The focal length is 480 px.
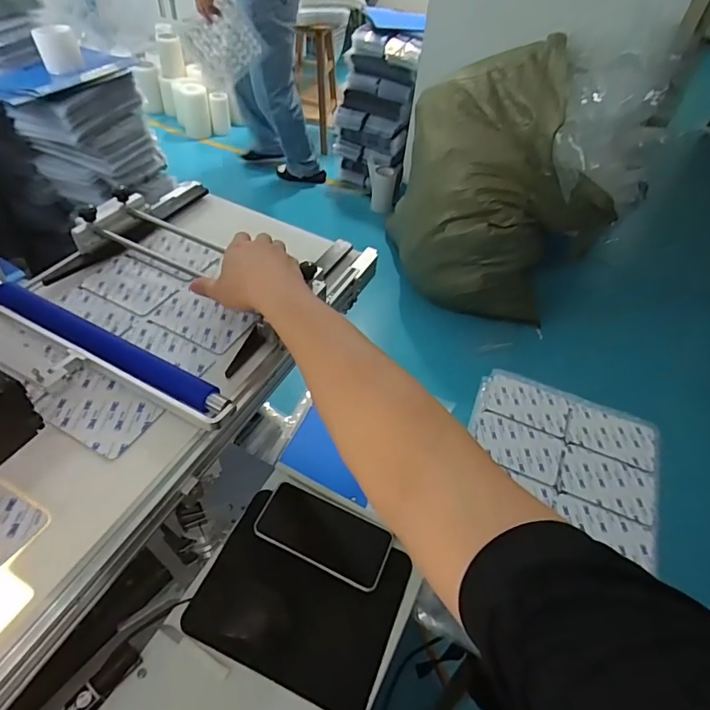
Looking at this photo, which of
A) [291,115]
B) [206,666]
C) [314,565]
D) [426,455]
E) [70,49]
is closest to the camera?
[426,455]

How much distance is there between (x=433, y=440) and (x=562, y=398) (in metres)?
0.461

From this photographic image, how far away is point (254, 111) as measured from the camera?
2424 mm

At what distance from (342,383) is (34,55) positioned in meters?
1.439

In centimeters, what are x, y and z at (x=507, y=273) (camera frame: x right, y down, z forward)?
(56.3, -30.1, 178.0)

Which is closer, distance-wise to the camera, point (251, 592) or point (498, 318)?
point (251, 592)

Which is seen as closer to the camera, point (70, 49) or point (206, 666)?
point (206, 666)

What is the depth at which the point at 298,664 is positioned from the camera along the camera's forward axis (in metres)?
0.507

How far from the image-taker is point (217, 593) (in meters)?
0.544

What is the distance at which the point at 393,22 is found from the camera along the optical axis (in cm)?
213.0

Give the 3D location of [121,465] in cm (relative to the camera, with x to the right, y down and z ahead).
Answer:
(-23.1, 10.9, 47.6)

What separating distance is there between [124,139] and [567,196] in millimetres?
1353

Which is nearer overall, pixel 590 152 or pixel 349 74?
pixel 590 152

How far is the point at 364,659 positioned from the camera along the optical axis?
511 millimetres

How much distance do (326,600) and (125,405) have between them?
0.312 meters

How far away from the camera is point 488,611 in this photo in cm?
26.0

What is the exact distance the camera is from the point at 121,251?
0.691 m

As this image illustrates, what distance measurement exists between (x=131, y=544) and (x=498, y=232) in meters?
1.541

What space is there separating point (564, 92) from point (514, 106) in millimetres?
148

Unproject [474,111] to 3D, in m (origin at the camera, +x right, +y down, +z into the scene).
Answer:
(0.398, -0.807, 1.598)

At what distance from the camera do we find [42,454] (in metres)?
0.472

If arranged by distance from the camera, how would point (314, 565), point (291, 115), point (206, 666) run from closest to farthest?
point (206, 666)
point (314, 565)
point (291, 115)

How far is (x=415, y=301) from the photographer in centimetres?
195.9
